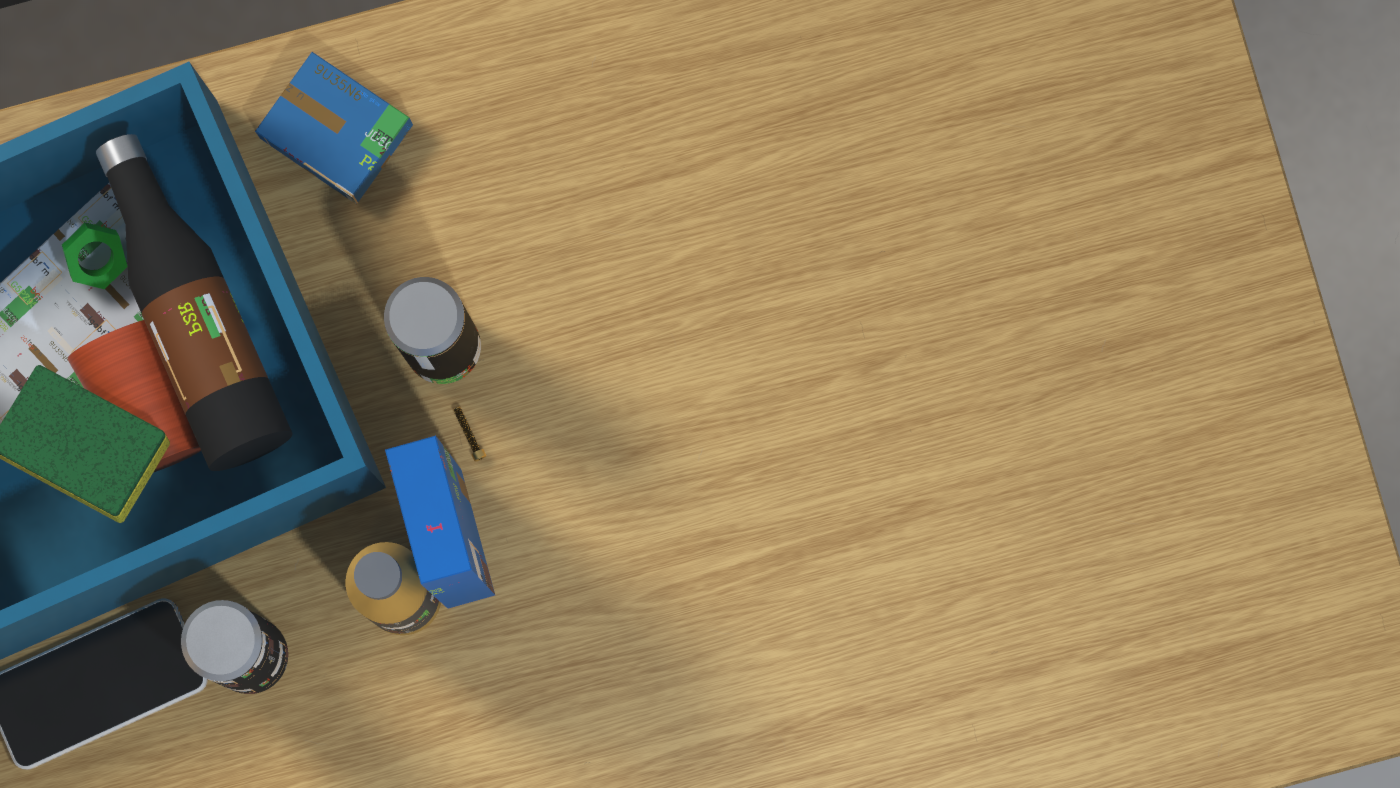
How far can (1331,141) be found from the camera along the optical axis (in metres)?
3.35

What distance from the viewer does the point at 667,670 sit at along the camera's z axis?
2642 mm

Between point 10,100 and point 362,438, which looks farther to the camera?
point 10,100

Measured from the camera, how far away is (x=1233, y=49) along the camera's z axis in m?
2.69

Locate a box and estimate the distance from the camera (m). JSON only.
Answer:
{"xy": [334, 127], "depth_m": 2.677}

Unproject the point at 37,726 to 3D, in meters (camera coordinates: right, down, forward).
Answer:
(-0.453, 0.227, 2.643)

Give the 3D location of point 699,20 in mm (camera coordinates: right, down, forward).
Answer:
(0, -262, 2707)

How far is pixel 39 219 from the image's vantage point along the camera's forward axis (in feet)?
8.86

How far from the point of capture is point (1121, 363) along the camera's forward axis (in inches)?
104.80

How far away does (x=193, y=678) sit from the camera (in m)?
2.64

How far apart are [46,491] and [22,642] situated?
0.362 ft

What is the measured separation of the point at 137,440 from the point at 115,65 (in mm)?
901

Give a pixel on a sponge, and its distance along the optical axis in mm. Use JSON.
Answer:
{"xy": [80, 443], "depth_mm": 2564}

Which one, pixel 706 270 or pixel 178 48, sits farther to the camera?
pixel 178 48

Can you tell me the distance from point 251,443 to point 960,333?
19.54 inches

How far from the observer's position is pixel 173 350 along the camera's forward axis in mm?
2557

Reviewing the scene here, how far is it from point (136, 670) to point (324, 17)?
913 mm

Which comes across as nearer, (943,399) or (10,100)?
(943,399)

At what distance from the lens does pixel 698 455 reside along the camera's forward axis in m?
2.66
